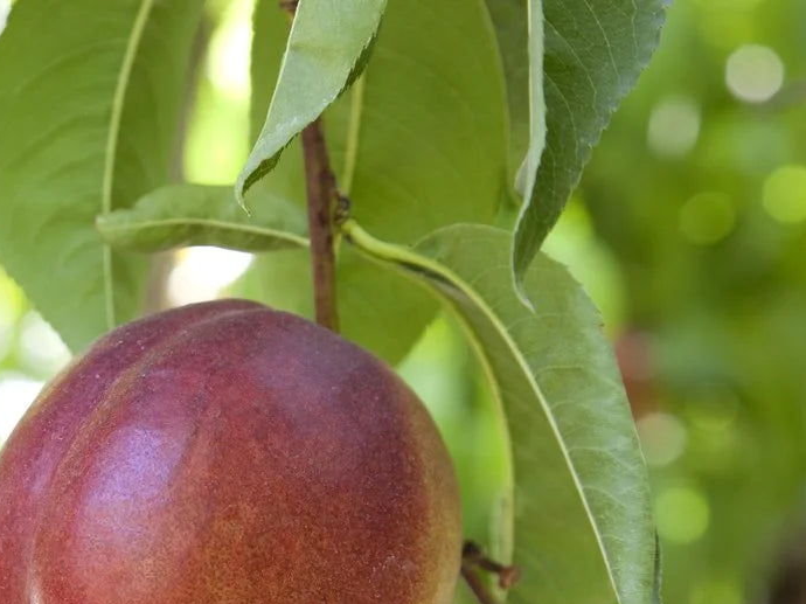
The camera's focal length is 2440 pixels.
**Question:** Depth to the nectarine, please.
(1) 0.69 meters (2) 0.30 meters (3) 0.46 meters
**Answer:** 2

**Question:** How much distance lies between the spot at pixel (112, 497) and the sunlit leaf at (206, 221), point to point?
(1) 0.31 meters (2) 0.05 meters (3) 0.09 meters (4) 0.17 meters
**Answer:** 2

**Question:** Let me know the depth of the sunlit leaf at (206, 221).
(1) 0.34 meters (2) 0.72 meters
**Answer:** 1

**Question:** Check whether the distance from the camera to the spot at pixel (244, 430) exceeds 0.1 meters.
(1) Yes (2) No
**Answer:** 1

